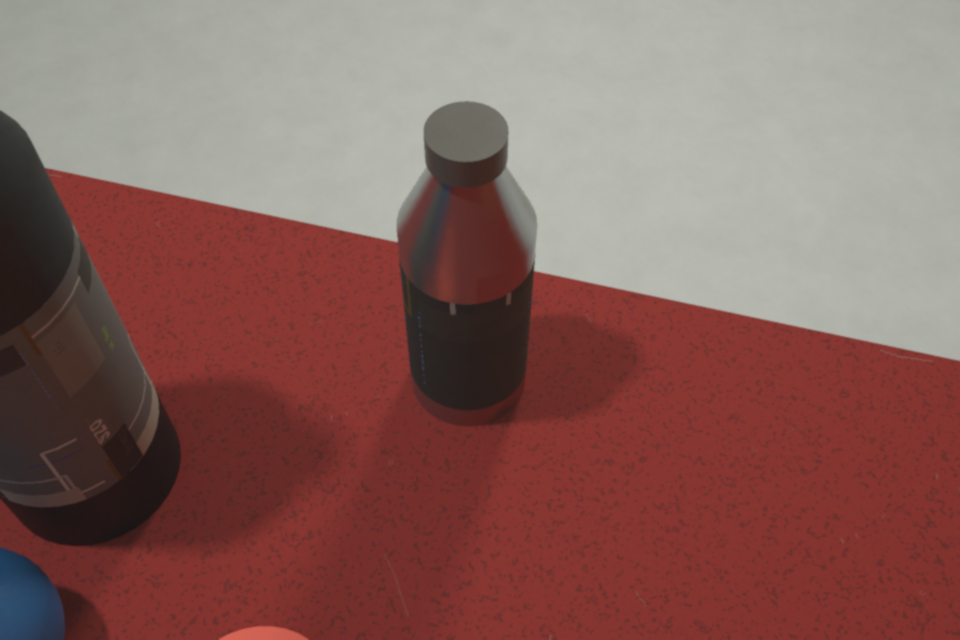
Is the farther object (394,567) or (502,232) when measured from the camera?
(394,567)

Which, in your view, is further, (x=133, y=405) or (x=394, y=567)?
(x=394, y=567)

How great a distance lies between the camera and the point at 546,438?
46.6 centimetres

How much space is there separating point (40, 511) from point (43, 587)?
38mm

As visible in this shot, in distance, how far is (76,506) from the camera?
0.405 m

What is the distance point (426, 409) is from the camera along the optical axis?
0.472 meters

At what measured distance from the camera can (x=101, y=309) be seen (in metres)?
0.361

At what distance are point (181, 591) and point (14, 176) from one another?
0.201 m

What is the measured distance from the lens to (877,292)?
4.525ft

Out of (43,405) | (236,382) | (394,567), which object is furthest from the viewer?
(236,382)

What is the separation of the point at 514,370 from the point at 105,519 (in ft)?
0.605

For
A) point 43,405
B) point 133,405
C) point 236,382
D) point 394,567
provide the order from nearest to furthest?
point 43,405 → point 133,405 → point 394,567 → point 236,382

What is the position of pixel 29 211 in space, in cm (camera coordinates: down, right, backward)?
(-3.3, -13.6, -30.4)

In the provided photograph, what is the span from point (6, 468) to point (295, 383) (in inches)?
5.57

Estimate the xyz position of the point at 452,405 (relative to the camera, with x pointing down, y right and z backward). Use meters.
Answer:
(0.039, -0.012, -0.455)

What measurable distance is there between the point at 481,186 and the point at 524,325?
0.284ft

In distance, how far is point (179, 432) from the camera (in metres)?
0.467

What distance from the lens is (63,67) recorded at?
163.7 cm

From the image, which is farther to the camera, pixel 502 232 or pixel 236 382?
pixel 236 382

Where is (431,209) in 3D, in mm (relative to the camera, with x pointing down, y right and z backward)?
(-40, -18, -368)

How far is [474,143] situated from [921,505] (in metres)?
0.264

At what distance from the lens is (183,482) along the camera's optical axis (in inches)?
17.79

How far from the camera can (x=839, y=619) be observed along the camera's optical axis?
41.7 cm
